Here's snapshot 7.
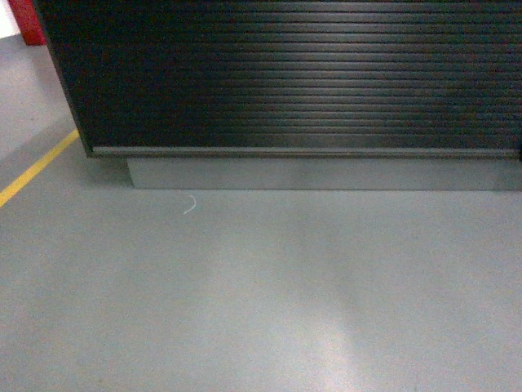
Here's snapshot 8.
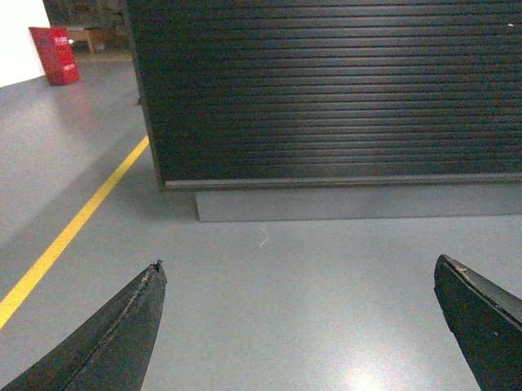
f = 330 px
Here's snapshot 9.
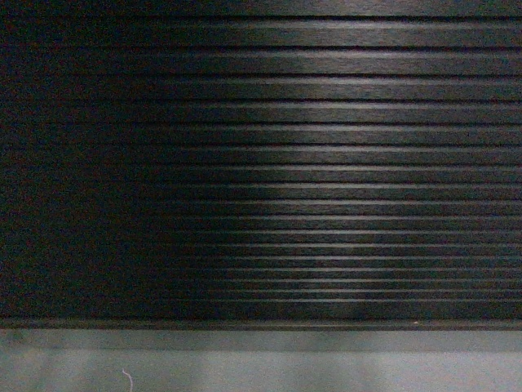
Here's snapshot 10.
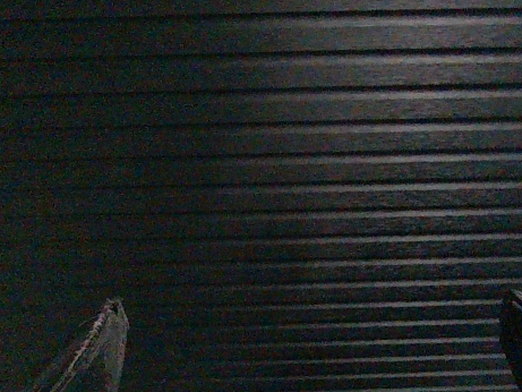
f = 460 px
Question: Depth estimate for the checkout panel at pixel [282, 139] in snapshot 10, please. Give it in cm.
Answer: 30.3cm

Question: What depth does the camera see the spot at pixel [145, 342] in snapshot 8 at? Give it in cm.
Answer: 8.6cm

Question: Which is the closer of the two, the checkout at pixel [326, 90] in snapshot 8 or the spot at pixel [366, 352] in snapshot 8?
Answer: the spot at pixel [366, 352] in snapshot 8

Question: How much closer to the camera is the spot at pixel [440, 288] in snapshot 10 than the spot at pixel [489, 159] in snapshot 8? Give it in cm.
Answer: 66.0cm

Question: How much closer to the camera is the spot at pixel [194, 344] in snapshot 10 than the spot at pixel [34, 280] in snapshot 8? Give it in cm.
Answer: 57.1cm

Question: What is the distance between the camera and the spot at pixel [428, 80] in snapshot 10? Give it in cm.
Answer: 28.8cm

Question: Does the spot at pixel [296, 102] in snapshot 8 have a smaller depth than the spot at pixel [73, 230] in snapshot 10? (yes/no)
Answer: no

